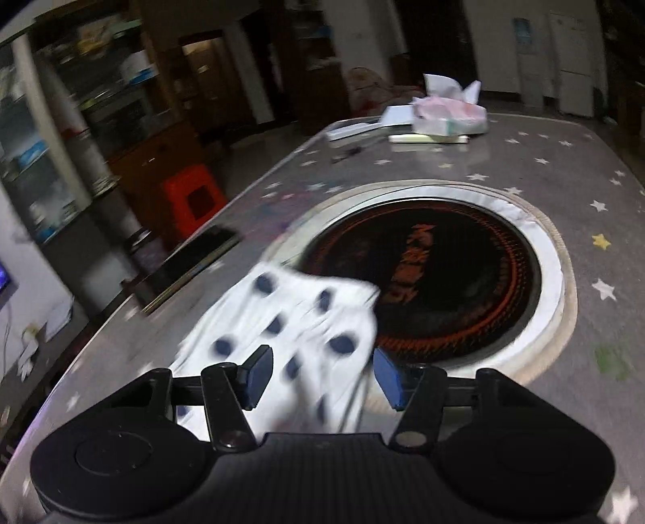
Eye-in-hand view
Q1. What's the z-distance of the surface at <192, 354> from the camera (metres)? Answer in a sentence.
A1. The depth is 0.229 meters.

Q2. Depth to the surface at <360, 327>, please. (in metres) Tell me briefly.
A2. Roughly 0.206 meters from the viewpoint.

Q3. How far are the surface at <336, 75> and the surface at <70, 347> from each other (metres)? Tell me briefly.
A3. Best guess: 3.984 meters.

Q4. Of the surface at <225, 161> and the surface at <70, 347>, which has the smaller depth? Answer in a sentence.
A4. That's the surface at <70, 347>.

